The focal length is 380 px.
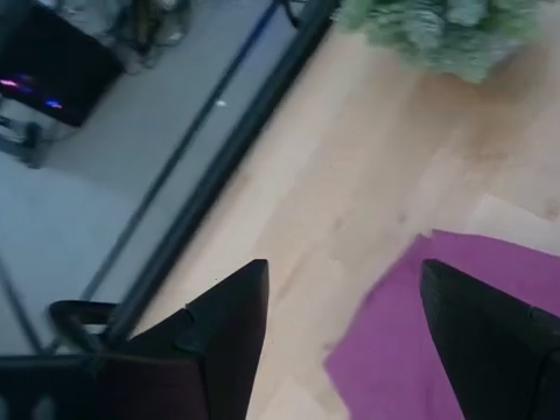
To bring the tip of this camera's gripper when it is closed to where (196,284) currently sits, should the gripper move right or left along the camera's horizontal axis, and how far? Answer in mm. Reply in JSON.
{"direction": "left", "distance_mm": 99}

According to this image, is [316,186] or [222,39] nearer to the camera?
[316,186]

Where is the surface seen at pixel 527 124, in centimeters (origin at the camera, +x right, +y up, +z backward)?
(17.7, 6.1, -25.3)

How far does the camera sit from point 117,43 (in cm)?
228.7

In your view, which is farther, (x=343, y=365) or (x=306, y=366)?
(x=306, y=366)

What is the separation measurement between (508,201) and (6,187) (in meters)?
3.035

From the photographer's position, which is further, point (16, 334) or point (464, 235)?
point (16, 334)

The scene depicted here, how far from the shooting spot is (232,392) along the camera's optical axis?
7.6 cm

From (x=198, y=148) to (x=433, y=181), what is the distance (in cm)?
150.0

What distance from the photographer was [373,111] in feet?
1.054

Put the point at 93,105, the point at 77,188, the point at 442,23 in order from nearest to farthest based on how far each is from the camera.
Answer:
the point at 442,23
the point at 77,188
the point at 93,105

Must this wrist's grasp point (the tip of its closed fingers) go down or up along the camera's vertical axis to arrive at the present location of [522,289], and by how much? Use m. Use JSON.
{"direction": "down", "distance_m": 0.024}

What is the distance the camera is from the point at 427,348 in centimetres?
21.3

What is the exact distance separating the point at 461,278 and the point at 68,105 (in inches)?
101.59

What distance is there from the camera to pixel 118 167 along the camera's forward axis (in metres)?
1.976

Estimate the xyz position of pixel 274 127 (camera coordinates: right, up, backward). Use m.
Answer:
(-0.004, 0.081, -0.375)

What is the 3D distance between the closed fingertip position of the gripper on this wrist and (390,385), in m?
0.151

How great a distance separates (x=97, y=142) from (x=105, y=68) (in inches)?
17.34

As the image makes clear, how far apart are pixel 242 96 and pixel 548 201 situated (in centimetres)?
151.1

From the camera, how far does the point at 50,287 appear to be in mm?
2040

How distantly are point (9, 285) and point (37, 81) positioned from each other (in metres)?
1.154

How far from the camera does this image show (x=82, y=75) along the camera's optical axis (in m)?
2.190

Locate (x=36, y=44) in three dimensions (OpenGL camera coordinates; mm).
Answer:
(-1222, 834, -2014)

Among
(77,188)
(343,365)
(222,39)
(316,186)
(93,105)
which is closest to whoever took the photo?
(343,365)

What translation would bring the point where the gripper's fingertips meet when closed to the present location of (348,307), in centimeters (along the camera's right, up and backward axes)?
(3.3, -5.5, -17.7)

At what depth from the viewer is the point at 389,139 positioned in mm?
306

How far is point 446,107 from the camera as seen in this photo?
0.288m
